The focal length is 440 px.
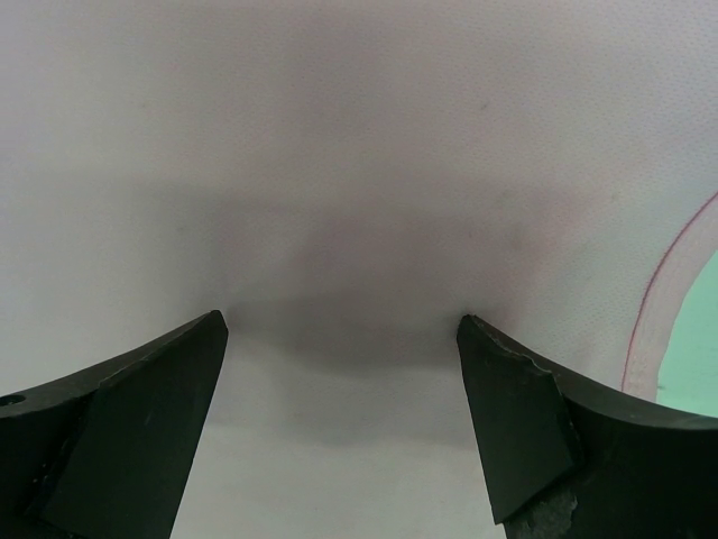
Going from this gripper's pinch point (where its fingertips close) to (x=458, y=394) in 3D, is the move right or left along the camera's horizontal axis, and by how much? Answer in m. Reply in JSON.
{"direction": "right", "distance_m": 0.042}

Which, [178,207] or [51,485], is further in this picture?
[178,207]

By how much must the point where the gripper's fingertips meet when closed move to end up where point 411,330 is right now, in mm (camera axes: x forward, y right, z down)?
(1, 24, 2)

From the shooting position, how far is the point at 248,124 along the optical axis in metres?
0.130

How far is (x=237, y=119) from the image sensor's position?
0.424ft

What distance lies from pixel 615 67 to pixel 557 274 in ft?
0.199

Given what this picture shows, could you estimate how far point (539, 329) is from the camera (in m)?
0.147

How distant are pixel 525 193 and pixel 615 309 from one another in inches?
1.99

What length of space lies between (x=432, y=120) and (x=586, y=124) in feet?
0.143

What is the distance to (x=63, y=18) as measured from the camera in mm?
123

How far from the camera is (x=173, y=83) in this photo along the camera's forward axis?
0.127 metres

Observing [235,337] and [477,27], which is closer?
[477,27]

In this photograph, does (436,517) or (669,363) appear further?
(436,517)

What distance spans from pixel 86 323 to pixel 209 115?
0.088 metres

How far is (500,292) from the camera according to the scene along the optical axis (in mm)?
143

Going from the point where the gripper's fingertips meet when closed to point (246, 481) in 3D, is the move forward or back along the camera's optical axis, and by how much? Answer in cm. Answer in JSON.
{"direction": "forward", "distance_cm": 2.8}

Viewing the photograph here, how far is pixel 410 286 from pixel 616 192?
0.068 meters

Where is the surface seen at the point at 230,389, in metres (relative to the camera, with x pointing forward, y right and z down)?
(0.163, -0.048, 0.042)

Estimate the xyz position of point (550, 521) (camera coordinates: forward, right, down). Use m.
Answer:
(0.084, 0.037, 0.047)

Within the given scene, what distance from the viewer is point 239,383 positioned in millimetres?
162

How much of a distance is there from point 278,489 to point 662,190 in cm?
17.3

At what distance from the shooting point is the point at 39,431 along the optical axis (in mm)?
64

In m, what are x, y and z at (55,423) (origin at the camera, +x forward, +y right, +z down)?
(0.067, -0.047, 0.023)

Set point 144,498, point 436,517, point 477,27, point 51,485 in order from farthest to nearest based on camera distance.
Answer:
1. point 436,517
2. point 477,27
3. point 144,498
4. point 51,485

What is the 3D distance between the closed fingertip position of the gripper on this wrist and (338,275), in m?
0.017

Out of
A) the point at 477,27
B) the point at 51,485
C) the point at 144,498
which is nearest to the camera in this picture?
the point at 51,485

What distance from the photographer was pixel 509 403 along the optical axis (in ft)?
0.341
